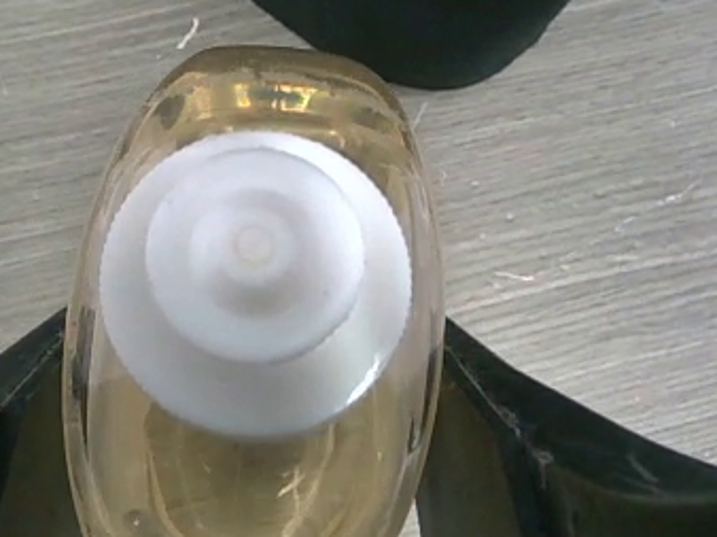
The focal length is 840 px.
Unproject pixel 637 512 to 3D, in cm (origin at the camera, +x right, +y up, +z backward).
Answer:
(1.8, -1.6, -5.7)

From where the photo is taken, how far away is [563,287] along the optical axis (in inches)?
10.99

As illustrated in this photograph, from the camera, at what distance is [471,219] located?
0.912 ft

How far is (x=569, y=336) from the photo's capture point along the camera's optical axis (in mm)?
278

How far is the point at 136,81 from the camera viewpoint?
0.877 feet

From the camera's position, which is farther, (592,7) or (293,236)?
(592,7)

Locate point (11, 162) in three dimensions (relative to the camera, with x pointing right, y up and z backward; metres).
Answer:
(-0.113, 0.034, -0.259)

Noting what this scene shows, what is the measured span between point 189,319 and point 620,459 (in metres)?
0.047

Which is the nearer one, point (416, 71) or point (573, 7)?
point (416, 71)

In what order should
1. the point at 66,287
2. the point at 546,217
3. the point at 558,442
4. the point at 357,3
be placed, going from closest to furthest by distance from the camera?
1. the point at 558,442
2. the point at 357,3
3. the point at 66,287
4. the point at 546,217

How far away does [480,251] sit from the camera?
0.909 ft

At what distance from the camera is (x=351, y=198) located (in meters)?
0.103

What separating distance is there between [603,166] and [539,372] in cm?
7.2

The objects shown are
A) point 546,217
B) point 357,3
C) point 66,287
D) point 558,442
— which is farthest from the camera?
point 546,217

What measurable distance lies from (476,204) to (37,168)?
0.144m

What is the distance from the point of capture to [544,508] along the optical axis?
0.076m

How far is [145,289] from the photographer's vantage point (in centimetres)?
9.6

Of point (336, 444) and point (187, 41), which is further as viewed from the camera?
point (187, 41)

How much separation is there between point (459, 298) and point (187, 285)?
0.187 m

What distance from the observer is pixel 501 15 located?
0.209 meters

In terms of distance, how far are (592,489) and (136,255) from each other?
5.6 centimetres

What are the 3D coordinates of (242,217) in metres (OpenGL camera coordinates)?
(-0.014, 0.006, -0.097)

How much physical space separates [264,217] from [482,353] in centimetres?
4.0
